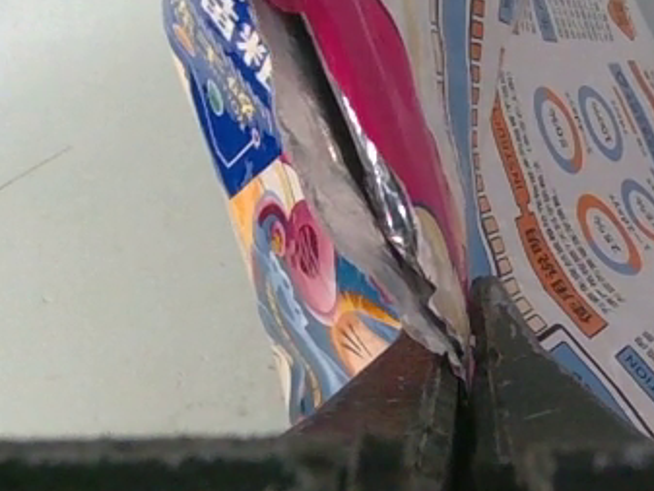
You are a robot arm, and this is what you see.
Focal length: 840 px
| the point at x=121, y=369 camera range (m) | 0.44 |
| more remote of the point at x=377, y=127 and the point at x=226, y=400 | point at x=226, y=400 |
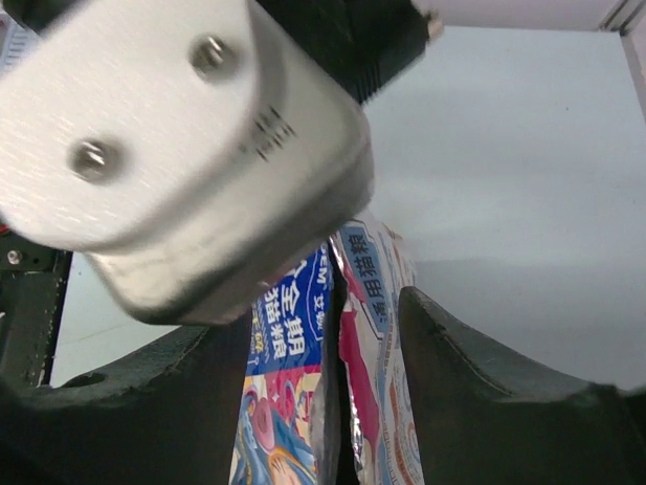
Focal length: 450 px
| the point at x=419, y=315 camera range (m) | 0.11 |
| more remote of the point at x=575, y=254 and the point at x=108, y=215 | point at x=575, y=254 |
